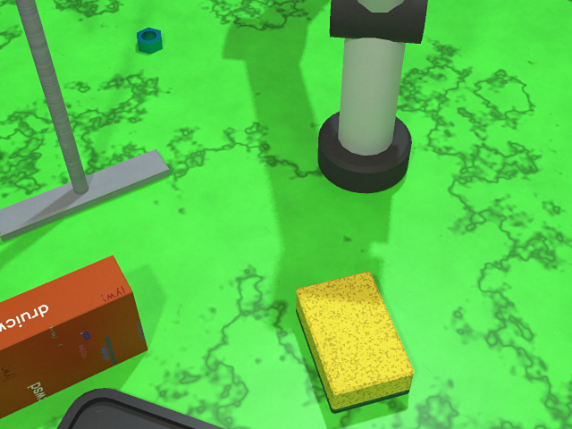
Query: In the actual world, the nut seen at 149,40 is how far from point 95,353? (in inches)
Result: 15.3 in
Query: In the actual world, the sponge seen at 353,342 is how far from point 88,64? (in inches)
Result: 17.5 in
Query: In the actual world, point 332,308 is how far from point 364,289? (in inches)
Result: 1.2 in
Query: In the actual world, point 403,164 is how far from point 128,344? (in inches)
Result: 11.5 in
